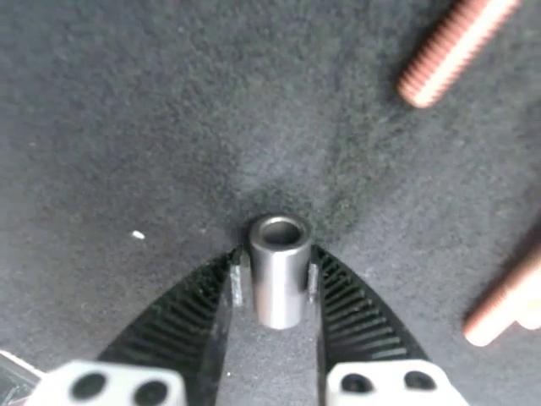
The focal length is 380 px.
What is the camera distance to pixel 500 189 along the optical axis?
0.11 m

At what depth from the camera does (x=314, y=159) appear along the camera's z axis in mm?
111

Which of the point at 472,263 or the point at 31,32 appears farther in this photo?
the point at 472,263

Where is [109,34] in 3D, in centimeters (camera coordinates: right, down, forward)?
(-3.9, -4.1, 9.6)

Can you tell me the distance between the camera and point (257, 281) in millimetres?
118

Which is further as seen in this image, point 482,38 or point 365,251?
point 365,251

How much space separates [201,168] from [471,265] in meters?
0.09

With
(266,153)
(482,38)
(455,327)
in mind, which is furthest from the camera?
(455,327)

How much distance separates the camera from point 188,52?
0.319 feet

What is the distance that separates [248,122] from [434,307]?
0.10 m

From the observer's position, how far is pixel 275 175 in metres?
0.12

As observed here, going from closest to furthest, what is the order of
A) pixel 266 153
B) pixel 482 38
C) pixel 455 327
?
pixel 482 38, pixel 266 153, pixel 455 327

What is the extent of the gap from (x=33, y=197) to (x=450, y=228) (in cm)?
13.4

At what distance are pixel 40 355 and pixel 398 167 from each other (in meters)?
0.19

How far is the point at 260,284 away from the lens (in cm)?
11.7

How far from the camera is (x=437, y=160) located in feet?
0.34

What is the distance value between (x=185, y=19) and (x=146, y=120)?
30mm

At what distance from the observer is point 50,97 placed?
0.11 m

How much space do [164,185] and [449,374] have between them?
0.14m

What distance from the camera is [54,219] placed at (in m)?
0.13

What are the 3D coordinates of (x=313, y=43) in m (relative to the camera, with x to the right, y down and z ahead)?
(0.011, -0.037, 0.094)

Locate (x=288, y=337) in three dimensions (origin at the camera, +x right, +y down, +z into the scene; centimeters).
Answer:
(0.9, 5.9, 16.1)
